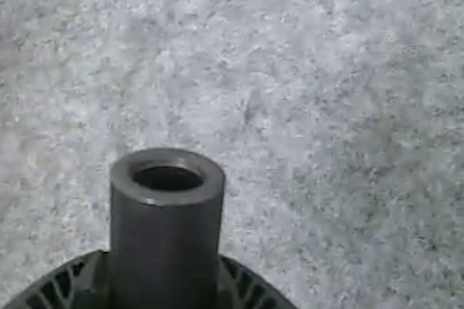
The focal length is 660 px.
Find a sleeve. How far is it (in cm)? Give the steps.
Pixel: (167, 230)
Edges: (109, 260), (218, 260)
Size in pixels = 218 − 109 = 109 px
Real size ≈ 2.0 cm
Depth = focal length × real size ÷ size in pixels = 660 × 2.0 ÷ 109 = 12.1 cm
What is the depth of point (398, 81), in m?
0.243
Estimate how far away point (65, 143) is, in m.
0.278
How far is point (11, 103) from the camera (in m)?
0.296
